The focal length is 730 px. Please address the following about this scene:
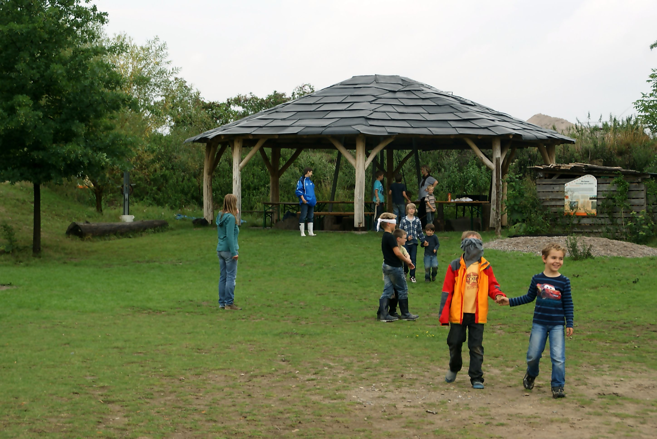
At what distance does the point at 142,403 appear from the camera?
6207 millimetres

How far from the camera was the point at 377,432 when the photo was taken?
17.9 feet

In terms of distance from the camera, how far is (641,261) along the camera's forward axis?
15391 mm

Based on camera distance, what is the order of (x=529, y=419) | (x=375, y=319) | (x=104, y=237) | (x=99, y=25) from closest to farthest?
(x=529, y=419) < (x=375, y=319) < (x=104, y=237) < (x=99, y=25)

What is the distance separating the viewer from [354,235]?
68.5 feet

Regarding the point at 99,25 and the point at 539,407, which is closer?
the point at 539,407

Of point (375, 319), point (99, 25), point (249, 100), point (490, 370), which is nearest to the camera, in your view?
point (490, 370)

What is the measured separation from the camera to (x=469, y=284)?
22.4 ft

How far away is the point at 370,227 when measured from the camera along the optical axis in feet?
76.3

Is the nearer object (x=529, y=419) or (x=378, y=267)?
(x=529, y=419)

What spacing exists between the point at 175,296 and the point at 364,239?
330 inches

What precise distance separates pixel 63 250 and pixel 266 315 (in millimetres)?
9879

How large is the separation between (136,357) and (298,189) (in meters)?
12.2

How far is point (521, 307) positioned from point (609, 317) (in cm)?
135

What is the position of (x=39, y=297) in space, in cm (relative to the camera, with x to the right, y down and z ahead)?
(-478, 128, 1201)

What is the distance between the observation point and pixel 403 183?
22.4 meters

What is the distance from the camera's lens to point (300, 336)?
30.7 feet

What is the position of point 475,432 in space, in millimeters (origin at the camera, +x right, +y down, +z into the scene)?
(1099, 1587, 5422)

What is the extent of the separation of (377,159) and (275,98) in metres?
19.8

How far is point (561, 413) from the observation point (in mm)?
5914

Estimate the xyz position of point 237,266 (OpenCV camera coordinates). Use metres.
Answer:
(-1.93, 1.00, 15.40)

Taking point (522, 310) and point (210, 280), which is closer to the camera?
point (522, 310)

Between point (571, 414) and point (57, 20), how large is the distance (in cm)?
1511
